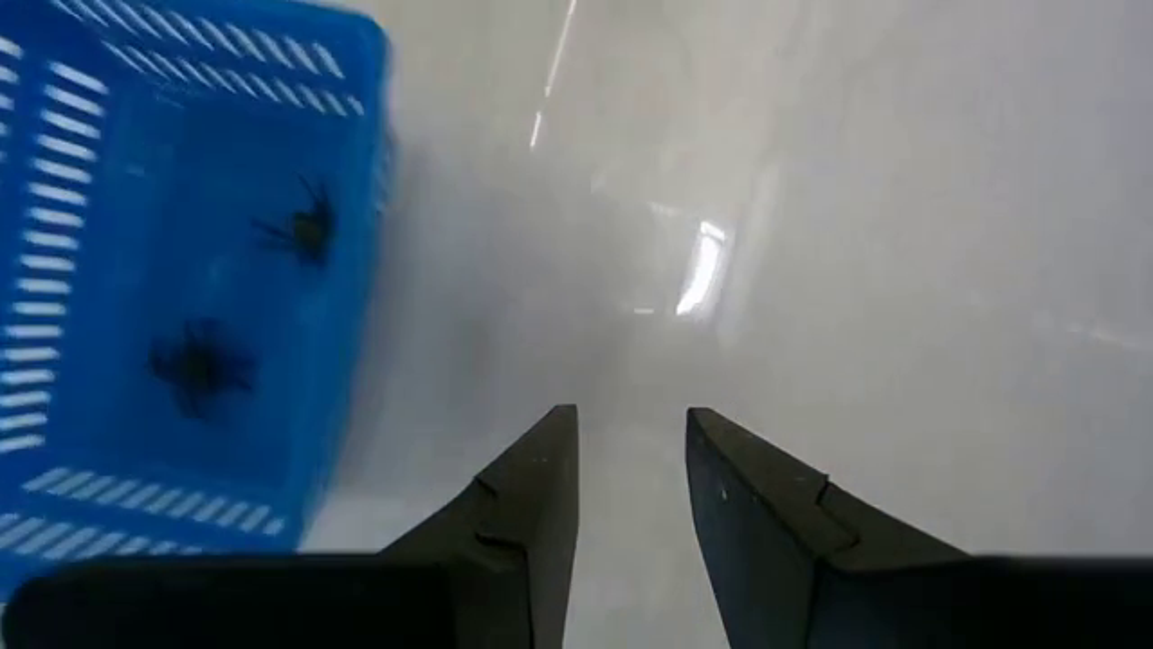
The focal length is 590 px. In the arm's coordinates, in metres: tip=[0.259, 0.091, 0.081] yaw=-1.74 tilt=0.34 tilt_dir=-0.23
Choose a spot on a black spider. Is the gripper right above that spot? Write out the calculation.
Black spider: pixel (199, 366)
Spot straight below the gripper: (607, 383)
Gap right in the picture ≈ -0.137 m
Gap up in the picture ≈ 0.007 m
Picture right, in the arm's axes = (cos(yaw), sin(yaw)) = (cos(-1.74), sin(-1.74)) = (-0.168, -0.986)
Picture up, in the arm's axes = (-sin(yaw), cos(yaw)) = (0.986, -0.168)
Move = gap right × picture right + gap up × picture up = -0.137 × (-0.168, -0.986) + 0.007 × (0.986, -0.168) = (0.030, 0.134) m
Target = tip + move = (0.259, 0.091) + (0.030, 0.134) = (0.289, 0.225) m
Distance to move = √(0.030² + 0.134²) = 0.137 m
Lined up (within 0.02 m)? 0.137 ≥ 0.02, so no
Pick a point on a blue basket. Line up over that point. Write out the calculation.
Blue basket: pixel (186, 101)
Spot straight below the gripper: (607, 383)
Gap right in the picture ≈ -0.136 m
Gap up in the picture ≈ 0.092 m
Picture right, in the arm's axes = (cos(yaw), sin(yaw)) = (cos(-1.74), sin(-1.74)) = (-0.168, -0.986)
Picture up, in the arm's axes = (-sin(yaw), cos(yaw)) = (0.986, -0.168)
Move = gap right × picture right + gap up × picture up = -0.136 × (-0.168, -0.986) + 0.092 × (0.986, -0.168) = (0.114, 0.119) m
Target = tip + move = (0.259, 0.091) + (0.114, 0.119) = (0.373, 0.210) m
Distance to move = √(0.114² + 0.119²) = 0.165 m
Lined up already (within 0.02 m)? 0.165 ≥ 0.02, so no
